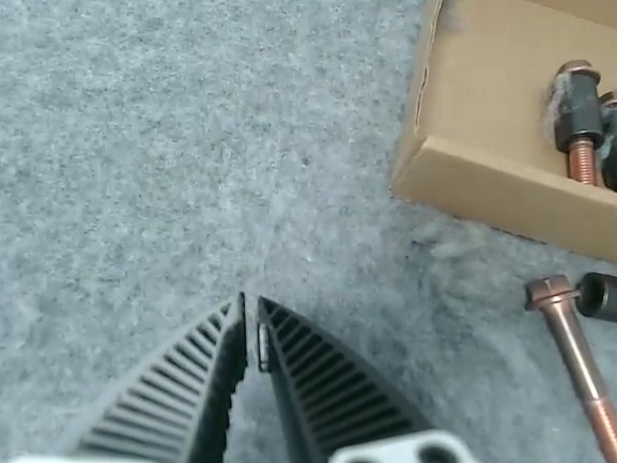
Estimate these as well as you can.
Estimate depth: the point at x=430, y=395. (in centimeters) 17.0cm
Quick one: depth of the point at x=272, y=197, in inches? 7.8in
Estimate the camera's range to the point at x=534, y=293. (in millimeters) 186mm
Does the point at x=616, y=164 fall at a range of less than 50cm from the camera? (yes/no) Yes
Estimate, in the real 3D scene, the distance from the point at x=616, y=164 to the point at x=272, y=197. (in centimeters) 15.1cm
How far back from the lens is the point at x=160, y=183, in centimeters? 19.5cm
